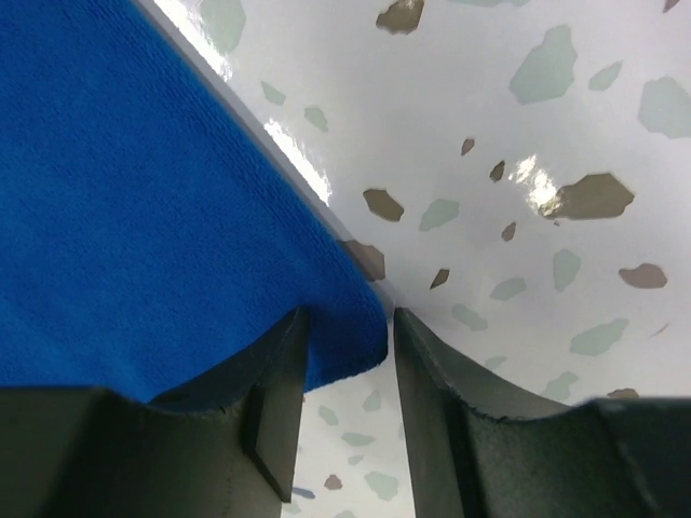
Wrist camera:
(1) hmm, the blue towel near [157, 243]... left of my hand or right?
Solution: left
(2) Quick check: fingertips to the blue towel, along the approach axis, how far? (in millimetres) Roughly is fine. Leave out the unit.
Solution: 19
